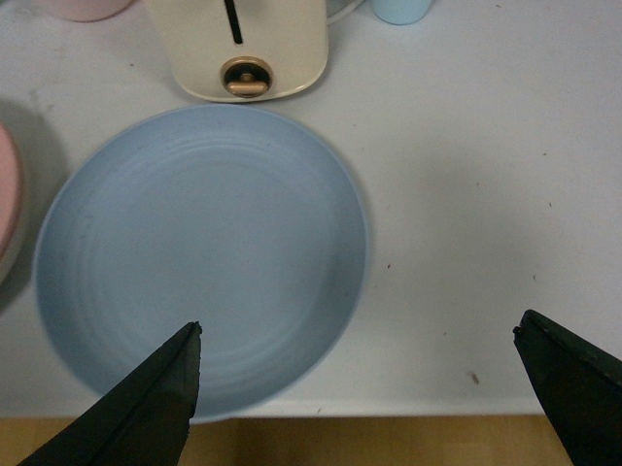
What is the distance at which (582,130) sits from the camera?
32.7 centimetres

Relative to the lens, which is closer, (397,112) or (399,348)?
(399,348)

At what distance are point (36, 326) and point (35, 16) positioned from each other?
0.312 m

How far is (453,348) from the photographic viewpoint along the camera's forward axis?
26.0 centimetres

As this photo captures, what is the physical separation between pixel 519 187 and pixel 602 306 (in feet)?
0.338

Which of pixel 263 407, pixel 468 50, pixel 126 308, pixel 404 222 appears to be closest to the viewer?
pixel 263 407

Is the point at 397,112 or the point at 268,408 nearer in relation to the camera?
the point at 268,408

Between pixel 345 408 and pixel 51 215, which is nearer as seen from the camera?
pixel 345 408

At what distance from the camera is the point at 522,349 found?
98mm

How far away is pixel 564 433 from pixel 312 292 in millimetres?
194

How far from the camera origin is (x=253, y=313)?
26.6cm

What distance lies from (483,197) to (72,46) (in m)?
0.396

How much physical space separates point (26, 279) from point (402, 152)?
0.986 ft

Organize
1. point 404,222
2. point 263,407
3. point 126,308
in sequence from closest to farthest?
point 263,407, point 126,308, point 404,222

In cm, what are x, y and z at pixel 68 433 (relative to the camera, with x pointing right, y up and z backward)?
(-4.1, -3.3, -6.4)

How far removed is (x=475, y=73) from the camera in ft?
1.149

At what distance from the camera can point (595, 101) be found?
0.338 meters

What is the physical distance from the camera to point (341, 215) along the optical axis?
28.3 cm

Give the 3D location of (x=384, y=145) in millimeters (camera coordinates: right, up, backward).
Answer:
(60, 76, -319)

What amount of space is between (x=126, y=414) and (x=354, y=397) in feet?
0.668

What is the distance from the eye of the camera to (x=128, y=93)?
340 mm

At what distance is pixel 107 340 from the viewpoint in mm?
258

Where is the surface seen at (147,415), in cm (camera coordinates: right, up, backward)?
(-3.1, -3.4, -7.3)
